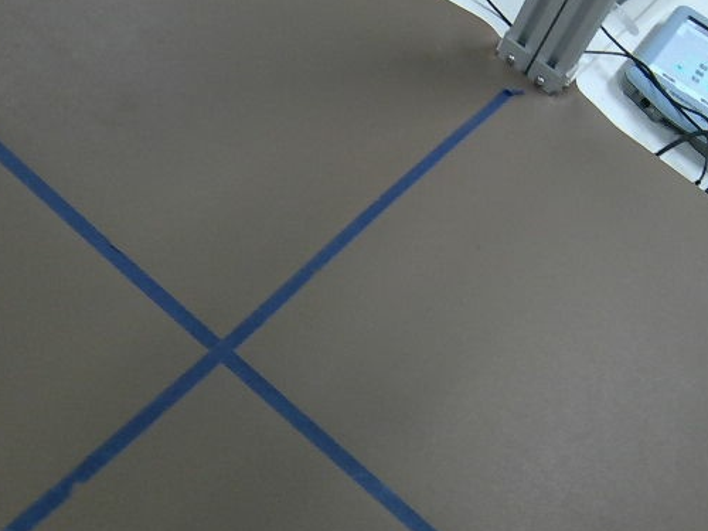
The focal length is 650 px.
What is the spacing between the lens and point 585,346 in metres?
0.448

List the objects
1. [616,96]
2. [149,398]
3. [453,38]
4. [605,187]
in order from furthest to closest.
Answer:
[616,96]
[453,38]
[605,187]
[149,398]

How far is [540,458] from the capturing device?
1.300ft

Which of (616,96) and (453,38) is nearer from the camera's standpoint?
(453,38)

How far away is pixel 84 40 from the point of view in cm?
49.8

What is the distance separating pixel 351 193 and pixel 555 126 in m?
0.209

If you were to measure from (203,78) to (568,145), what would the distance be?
30.3cm

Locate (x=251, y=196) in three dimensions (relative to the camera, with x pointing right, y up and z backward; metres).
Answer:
(-0.070, 0.047, -0.455)

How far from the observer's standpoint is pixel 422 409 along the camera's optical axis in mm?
397

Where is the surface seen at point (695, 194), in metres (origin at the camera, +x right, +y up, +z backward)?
(0.298, 0.062, -0.558)

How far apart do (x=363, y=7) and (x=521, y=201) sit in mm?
232

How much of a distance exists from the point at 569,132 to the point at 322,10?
23.9cm

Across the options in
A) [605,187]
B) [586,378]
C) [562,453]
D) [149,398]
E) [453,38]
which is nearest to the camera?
[149,398]

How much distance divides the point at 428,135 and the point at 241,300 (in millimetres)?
213

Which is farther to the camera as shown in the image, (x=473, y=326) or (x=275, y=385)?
(x=473, y=326)

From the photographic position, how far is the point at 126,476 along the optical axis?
343 millimetres

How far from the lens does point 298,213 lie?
456 millimetres

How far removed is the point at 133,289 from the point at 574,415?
288mm

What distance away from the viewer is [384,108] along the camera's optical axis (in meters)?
0.529

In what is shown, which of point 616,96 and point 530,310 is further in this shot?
point 616,96

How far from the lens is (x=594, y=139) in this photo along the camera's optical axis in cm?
56.5

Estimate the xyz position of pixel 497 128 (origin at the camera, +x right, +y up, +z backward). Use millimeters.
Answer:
(120, 115, -546)

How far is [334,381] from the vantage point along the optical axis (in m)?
0.395
